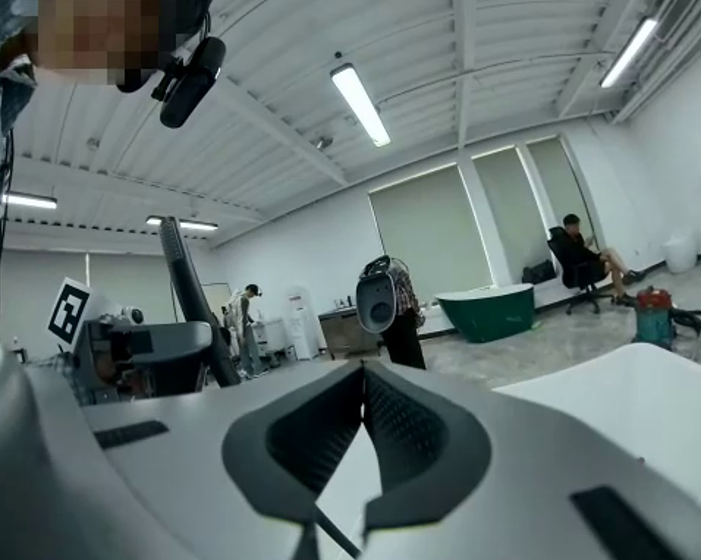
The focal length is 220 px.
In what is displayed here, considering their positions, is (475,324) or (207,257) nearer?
(475,324)

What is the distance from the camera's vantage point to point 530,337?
202.2 centimetres

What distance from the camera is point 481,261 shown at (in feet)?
9.788

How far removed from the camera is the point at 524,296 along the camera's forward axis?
217.7 centimetres

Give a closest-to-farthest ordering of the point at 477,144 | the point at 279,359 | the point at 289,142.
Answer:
the point at 289,142 → the point at 477,144 → the point at 279,359

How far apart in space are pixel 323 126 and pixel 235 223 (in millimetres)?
3019

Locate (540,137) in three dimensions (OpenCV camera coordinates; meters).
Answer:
(2.951, -2.131, 2.260)

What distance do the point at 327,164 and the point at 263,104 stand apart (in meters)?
1.246

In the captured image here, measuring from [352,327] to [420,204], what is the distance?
2.195m

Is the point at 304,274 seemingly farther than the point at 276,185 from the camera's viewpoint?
Yes

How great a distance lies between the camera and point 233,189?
2.974 metres

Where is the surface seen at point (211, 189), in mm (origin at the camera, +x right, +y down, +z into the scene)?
(-2079, -1277, 2801)

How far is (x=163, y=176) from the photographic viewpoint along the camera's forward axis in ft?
7.038

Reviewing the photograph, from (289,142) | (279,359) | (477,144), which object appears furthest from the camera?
(279,359)

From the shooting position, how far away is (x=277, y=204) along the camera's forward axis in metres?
3.832

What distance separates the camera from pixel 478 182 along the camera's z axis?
9.255 ft

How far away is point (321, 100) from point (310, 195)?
1.878m

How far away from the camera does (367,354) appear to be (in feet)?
10.652

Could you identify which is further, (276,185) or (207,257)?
(207,257)

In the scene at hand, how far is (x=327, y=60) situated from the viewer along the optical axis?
1317 mm

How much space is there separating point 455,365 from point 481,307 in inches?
29.71

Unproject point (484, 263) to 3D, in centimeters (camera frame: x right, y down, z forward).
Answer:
(201.3, -21.3, 296.7)

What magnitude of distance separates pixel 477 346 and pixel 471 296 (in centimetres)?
61.1
